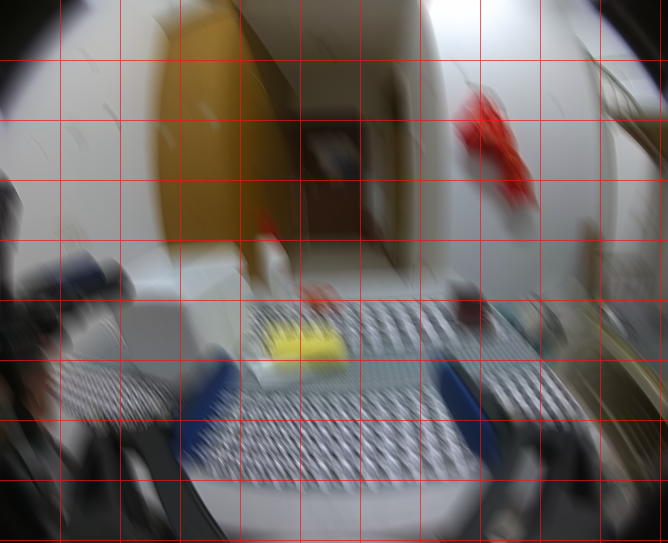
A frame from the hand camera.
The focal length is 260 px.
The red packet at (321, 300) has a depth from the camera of 524 mm.
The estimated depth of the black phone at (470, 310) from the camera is 459 mm.
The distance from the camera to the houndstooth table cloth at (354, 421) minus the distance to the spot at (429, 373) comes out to -64 mm.
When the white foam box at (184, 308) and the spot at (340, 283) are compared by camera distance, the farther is the spot at (340, 283).
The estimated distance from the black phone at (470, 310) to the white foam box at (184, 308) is 487 mm.
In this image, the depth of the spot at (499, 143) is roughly 991 mm.
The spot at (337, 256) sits 3393 mm from the camera.
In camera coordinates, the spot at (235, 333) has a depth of 371 mm.
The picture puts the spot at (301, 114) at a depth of 3246 mm.
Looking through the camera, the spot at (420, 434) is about 242 mm away.
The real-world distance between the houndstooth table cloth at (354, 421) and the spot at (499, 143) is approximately 1433 mm.
